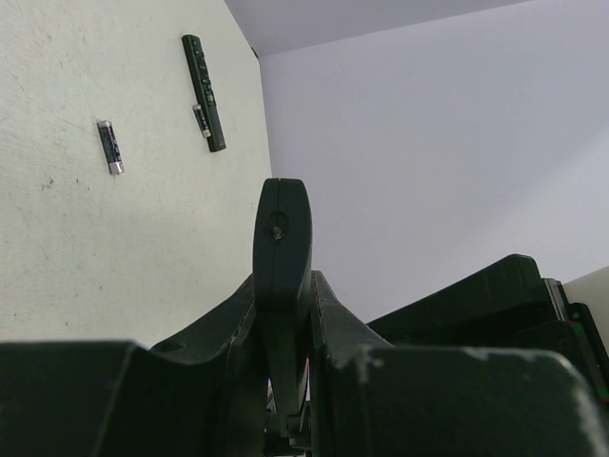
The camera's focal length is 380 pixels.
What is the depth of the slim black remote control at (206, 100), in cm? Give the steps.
Real size ~ 14.8 cm
Edges: (190, 36), (219, 149)
Apparent size = sqrt((219 - 190)**2 + (149 - 36)**2) = 117 px
Depth = focal length * real size / apparent size = 380 * 14.8 / 117 = 48.1 cm
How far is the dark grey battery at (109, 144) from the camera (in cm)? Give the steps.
Real size ~ 4.3 cm
Edges: (103, 121), (118, 174)
Apparent size = sqrt((118 - 103)**2 + (174 - 121)**2) = 55 px
Depth = focal length * real size / apparent size = 380 * 4.3 / 55 = 29.7 cm
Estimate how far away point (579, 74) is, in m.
0.795
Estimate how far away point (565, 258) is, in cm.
77.2
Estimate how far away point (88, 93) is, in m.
0.292
